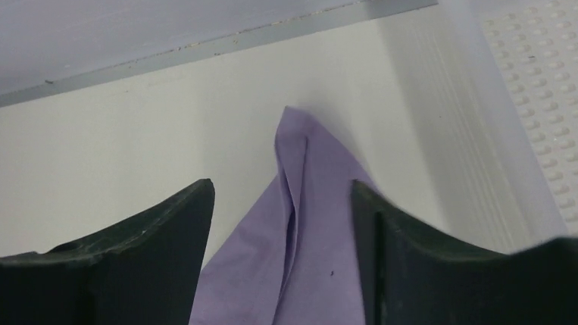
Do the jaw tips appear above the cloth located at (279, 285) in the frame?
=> yes
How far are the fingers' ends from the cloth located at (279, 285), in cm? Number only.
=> 13.0
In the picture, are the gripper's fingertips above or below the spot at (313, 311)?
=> above
